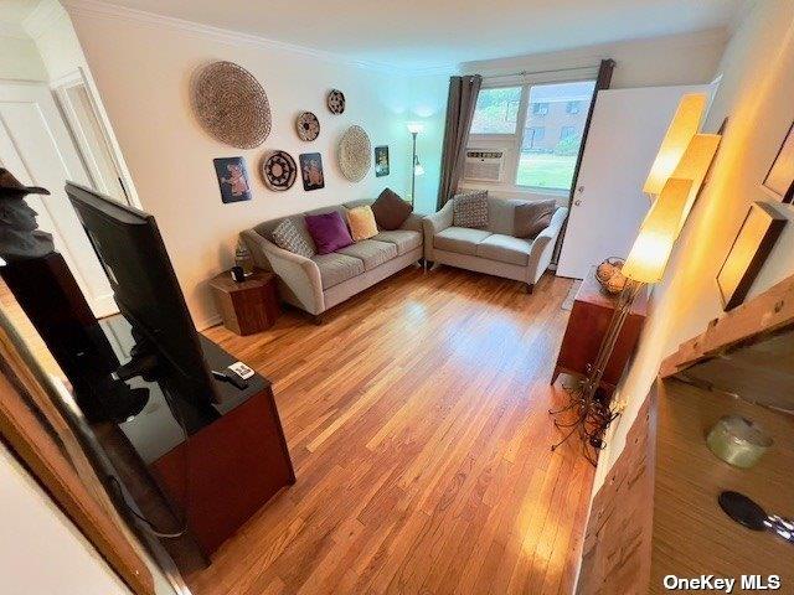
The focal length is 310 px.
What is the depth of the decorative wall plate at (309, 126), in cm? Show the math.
Opposite edges: (307, 111), (307, 142)
True size: about 31.1 cm
Size in pixels = 142 - 111 = 31 px
Distance = focal length * true size / size in pixels = 310 * 31.1 / 31 = 311.0 cm
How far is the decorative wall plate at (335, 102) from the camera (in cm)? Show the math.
Opposite edges: (335, 89), (335, 115)
True size: about 27.8 cm
Size in pixels = 115 - 89 = 26 px
Distance = focal length * true size / size in pixels = 310 * 27.8 / 26 = 331.5 cm
